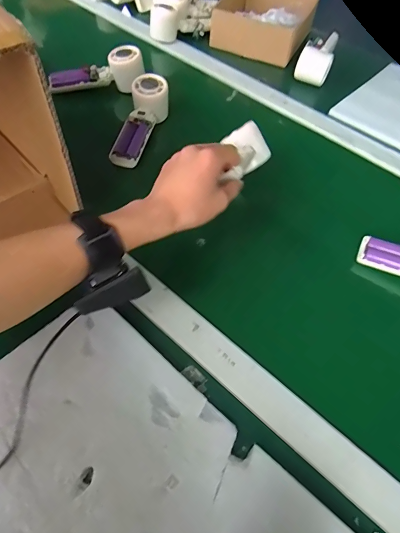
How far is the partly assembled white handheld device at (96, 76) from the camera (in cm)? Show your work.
Opposite edges: (49, 74), (142, 74)
True span ≈ 16.3 cm
Apparent span = 142 - 49 = 93 px
Focal length ≈ 370 px
Depth = focal length × true span / apparent span = 370 × 16.3 / 93 = 64.8 cm
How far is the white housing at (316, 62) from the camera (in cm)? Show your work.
Opposite edges: (334, 31), (314, 86)
True span ≈ 11.5 cm
Apparent span = √((334 - 314)² + (86 - 31)²) = 59 px
Depth = focal length × true span / apparent span = 370 × 11.5 / 59 = 72.1 cm
